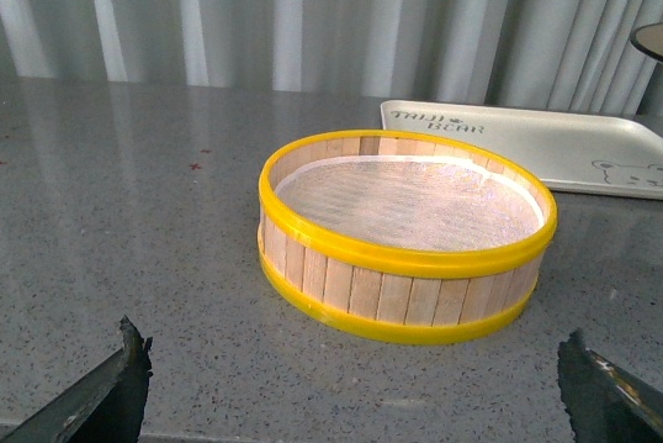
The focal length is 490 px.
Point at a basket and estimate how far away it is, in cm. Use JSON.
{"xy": [399, 288], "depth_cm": 29.0}
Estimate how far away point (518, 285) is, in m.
0.317
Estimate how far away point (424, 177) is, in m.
0.454
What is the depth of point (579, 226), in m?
0.463
